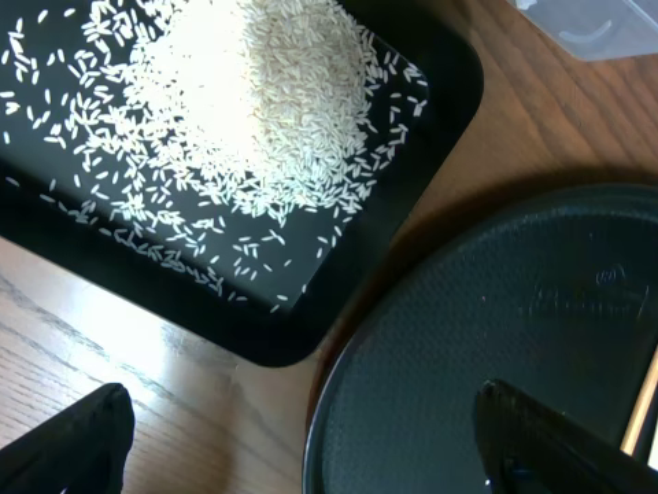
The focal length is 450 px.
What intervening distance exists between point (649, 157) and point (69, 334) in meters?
0.369

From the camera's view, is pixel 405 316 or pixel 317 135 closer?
pixel 317 135

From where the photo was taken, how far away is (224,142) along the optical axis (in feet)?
0.766

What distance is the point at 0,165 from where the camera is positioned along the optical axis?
0.215 metres

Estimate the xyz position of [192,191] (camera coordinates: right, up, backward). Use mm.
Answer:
(-74, 30, -237)

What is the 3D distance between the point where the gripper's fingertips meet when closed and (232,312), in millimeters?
166

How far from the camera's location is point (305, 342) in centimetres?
23.9

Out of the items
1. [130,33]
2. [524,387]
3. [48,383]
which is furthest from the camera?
[524,387]

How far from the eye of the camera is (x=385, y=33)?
233mm

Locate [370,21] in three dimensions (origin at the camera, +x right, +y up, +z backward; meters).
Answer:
(0.021, 0.116, -0.231)

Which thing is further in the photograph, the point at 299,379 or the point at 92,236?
the point at 299,379

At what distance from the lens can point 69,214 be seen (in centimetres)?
22.7

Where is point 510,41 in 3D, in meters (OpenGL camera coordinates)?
(0.101, 0.115, -0.254)

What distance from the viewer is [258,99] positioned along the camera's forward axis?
0.231 metres

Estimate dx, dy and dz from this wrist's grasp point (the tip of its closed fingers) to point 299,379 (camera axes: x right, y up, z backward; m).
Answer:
(-0.013, -0.050, -0.187)

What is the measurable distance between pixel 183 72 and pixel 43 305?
149 millimetres

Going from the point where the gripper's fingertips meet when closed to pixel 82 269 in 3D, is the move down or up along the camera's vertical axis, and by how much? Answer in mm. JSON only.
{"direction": "up", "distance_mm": 23}

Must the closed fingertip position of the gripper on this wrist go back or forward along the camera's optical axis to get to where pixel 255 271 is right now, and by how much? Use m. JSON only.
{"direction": "forward", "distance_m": 0.160}

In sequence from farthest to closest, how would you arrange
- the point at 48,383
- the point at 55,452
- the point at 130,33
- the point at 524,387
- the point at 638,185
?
the point at 524,387 → the point at 638,185 → the point at 48,383 → the point at 130,33 → the point at 55,452

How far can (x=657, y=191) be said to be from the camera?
28.6cm

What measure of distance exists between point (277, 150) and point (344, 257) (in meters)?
0.070

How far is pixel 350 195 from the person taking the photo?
0.255 m

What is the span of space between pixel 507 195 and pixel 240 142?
0.536 feet

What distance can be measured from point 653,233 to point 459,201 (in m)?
0.136

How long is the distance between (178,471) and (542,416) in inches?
10.69

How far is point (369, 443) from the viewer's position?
0.298 metres

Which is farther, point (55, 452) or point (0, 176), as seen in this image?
point (0, 176)
